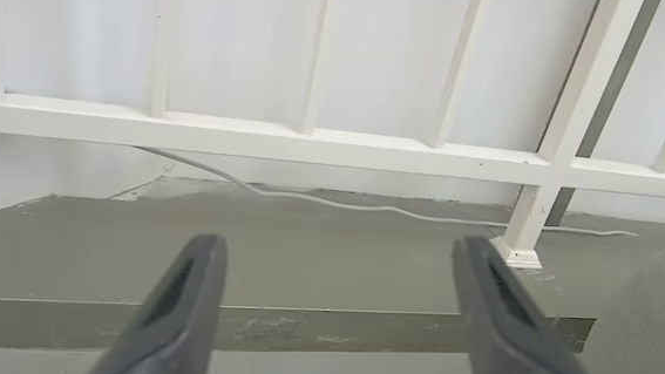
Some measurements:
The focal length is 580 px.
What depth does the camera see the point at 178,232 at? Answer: about 32.1 in
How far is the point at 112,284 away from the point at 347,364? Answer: about 12.6 in
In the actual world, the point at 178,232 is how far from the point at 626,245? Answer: about 31.8 in
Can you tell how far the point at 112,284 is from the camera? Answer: about 27.3 in
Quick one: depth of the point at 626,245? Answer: about 41.9 in
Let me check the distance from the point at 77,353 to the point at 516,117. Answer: about 33.3 in
